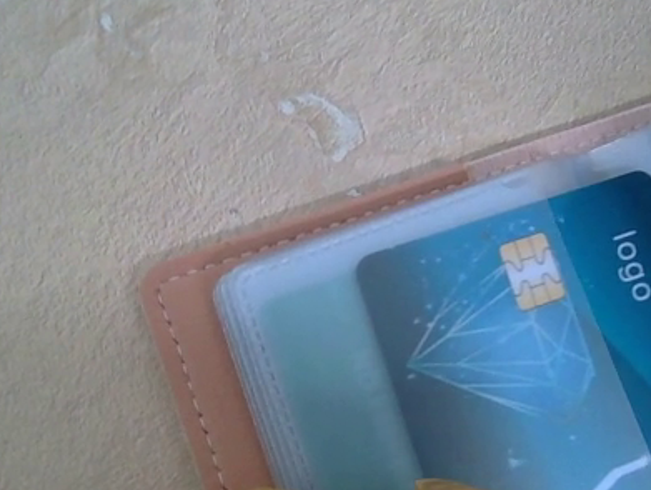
Question: Guess how far the spot at pixel (422, 52) is from the lens.
Answer: 0.118 meters

Question: How far away does the spot at pixel (287, 427) sit from the point where this was shot?
Answer: 0.098 meters

Question: Depth to the blue credit card at pixel (548, 364), please.
Answer: 0.101 meters

